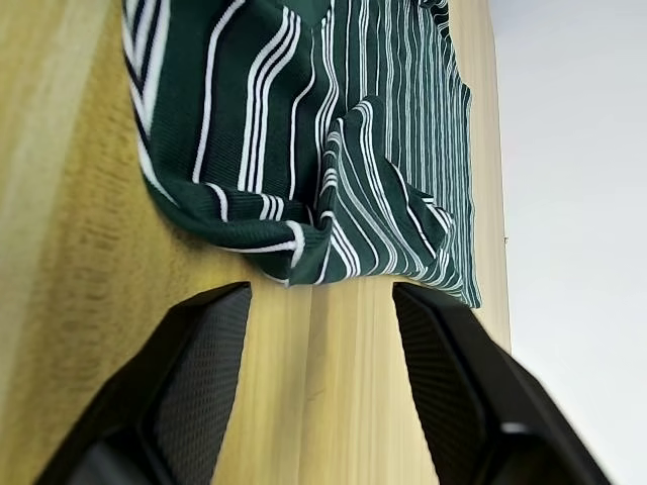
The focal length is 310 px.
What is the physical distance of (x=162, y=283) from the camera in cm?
9.0

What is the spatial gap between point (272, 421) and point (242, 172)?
0.10 m

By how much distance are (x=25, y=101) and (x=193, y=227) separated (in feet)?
0.15

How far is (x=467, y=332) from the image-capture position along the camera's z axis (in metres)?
0.07

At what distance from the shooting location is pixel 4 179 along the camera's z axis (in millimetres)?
63

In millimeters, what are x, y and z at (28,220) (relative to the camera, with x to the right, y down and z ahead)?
(-64, -9, 66)

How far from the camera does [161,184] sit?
0.285 ft

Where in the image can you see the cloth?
(293,153)

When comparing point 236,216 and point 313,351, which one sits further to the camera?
point 313,351

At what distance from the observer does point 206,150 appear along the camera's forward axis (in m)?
0.10

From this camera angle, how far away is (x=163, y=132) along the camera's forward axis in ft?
0.29

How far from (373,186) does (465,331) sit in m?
0.14

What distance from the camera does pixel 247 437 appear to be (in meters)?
0.12

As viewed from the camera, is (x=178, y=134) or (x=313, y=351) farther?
(x=313, y=351)

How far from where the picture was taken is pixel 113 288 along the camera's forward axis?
3.12 inches

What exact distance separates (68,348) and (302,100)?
4.66 inches

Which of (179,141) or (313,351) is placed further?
(313,351)

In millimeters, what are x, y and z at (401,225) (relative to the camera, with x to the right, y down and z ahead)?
(54, -24, 211)
